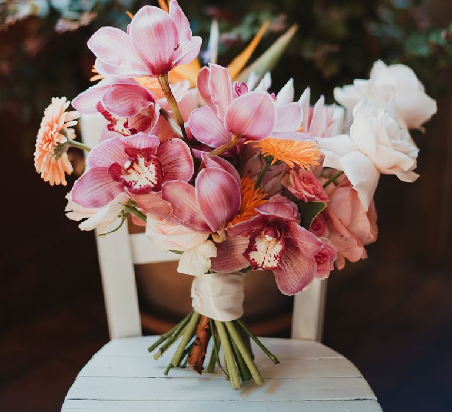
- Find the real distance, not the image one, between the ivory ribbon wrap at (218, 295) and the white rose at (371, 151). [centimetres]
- around 22.7 centimetres
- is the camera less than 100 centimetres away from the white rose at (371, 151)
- yes
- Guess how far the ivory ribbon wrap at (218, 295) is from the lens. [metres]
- around 0.816 metres
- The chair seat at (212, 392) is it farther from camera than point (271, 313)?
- no
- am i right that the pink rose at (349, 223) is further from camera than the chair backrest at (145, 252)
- no
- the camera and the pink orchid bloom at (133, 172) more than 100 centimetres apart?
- no
